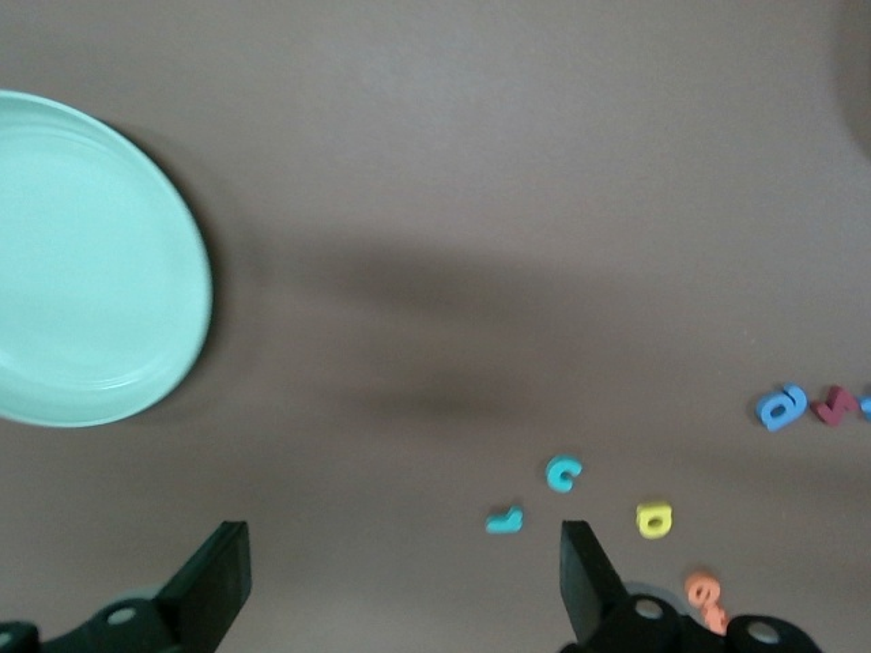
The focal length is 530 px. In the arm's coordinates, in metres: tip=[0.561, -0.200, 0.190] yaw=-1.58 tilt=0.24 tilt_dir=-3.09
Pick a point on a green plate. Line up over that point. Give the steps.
Green plate: pixel (106, 279)
Spot straight below the gripper: (418, 330)
Gap right in the picture ~ -0.195 m
Gap up in the picture ~ 0.041 m
Picture right, in the arm's axes = (cos(yaw), sin(yaw)) = (cos(-1.58), sin(-1.58)) = (-0.009, -1.000)
Picture up, in the arm's axes = (-sin(yaw), cos(yaw)) = (1.000, -0.009)
Move = gap right * picture right + gap up * picture up = -0.195 * (-0.009, -1.000) + 0.041 * (1.000, -0.009) = (0.043, 0.195) m
Target = tip + move = (0.561, -0.200) + (0.043, 0.195) = (0.604, -0.005) m
Length of the move = sqrt(0.043**2 + 0.195**2) = 0.200 m
Lined up to begin with (within 0.02 m)? 0.200 >= 0.02, so no
